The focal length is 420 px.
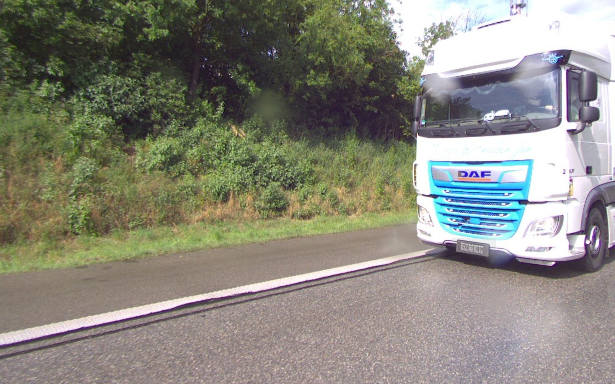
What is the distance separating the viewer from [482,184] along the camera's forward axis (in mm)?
6519

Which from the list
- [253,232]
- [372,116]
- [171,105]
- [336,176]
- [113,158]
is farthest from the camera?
[372,116]

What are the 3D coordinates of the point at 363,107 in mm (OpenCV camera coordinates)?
(3153, -4618, 23723)

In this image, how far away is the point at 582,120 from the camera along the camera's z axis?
591cm

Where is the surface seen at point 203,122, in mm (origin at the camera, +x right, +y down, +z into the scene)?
(-3695, -2398, 15007)

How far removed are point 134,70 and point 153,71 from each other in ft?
3.01

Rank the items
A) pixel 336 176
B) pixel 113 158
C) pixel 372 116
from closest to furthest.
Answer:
pixel 113 158, pixel 336 176, pixel 372 116

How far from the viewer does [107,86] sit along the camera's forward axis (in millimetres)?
13258

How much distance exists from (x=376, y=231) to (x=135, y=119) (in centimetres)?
915

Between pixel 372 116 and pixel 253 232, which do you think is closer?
pixel 253 232

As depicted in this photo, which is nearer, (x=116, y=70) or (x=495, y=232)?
(x=495, y=232)

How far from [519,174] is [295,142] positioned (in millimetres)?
11844

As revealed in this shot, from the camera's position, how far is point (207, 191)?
491 inches

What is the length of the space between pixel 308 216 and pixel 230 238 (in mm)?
4886

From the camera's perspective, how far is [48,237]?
9.19m

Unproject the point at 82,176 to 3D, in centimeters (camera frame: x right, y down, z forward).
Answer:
(-543, -36, 1026)

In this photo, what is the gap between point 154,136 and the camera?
14191 millimetres

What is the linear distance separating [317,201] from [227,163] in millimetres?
3289

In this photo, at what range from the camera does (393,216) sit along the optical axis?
1361 cm

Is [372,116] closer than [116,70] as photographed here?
No

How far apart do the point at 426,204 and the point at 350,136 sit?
12819mm

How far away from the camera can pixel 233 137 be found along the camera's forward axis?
14630 mm

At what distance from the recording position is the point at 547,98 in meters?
7.02
